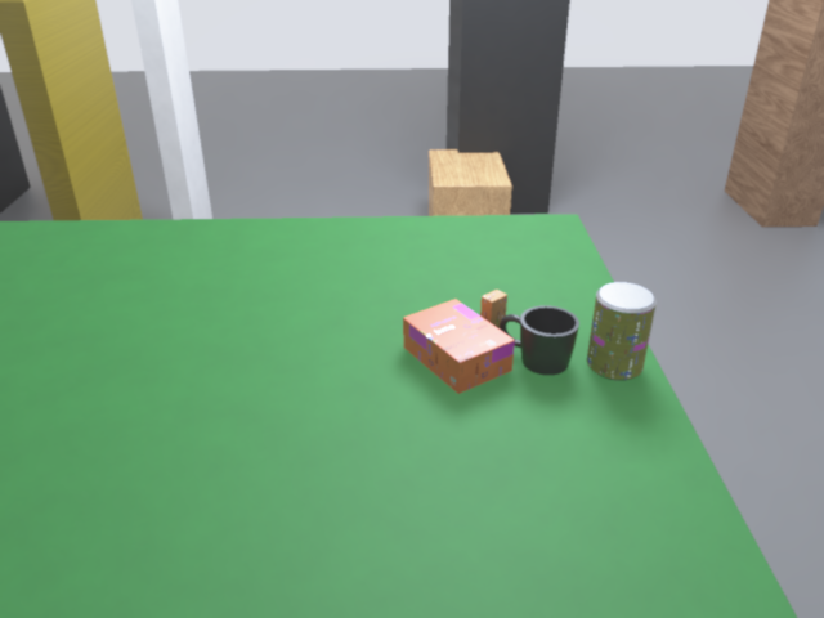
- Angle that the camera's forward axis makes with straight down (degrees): 59
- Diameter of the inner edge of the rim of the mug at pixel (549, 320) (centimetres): 7
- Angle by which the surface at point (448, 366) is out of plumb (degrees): 0
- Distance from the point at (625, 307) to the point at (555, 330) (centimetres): 12
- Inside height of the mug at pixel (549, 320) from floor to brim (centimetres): 6
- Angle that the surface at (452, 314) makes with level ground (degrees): 0
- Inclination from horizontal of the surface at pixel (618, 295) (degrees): 0
